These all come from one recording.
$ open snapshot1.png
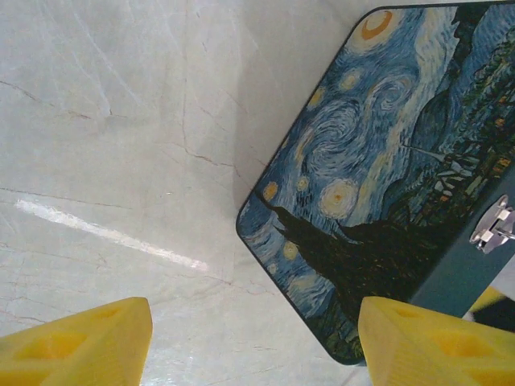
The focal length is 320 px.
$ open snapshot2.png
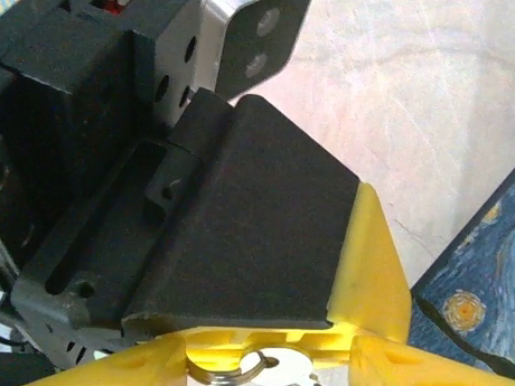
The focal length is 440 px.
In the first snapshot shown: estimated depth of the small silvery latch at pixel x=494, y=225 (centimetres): 12.9
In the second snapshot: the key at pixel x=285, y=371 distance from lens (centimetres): 10.3
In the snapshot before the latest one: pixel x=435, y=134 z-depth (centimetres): 14.3
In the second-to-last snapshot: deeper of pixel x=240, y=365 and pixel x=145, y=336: pixel x=240, y=365
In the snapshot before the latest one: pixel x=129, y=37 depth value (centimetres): 15.8
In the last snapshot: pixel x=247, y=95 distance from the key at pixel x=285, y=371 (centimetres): 6.6
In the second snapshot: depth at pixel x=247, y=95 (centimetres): 10.7
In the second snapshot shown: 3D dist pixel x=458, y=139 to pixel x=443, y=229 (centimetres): 5.2
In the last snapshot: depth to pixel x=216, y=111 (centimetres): 10.8
